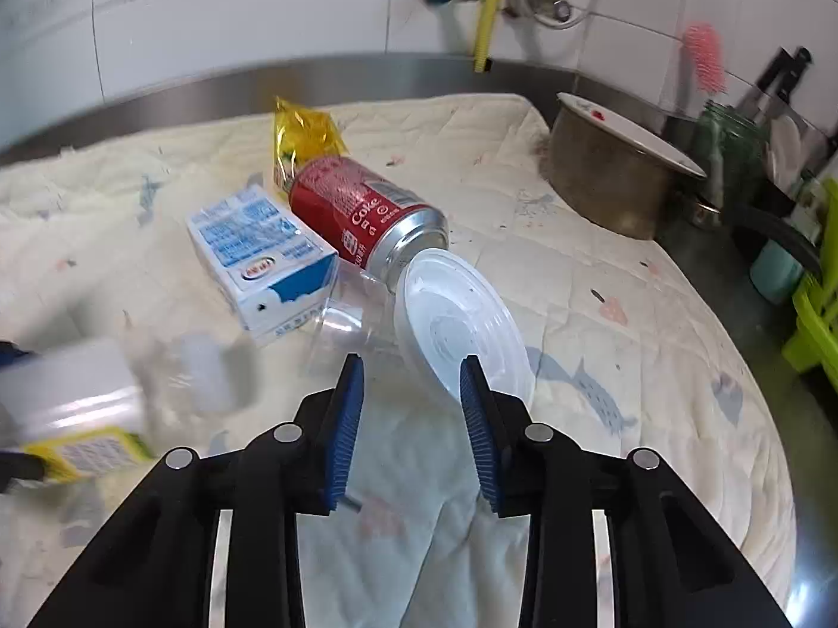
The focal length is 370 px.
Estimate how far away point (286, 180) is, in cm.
26.5
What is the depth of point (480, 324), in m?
0.183
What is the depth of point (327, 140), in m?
0.260
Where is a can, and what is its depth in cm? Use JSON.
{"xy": [378, 224], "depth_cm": 19.3}
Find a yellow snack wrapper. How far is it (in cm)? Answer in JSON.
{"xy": [305, 136], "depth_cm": 26.2}
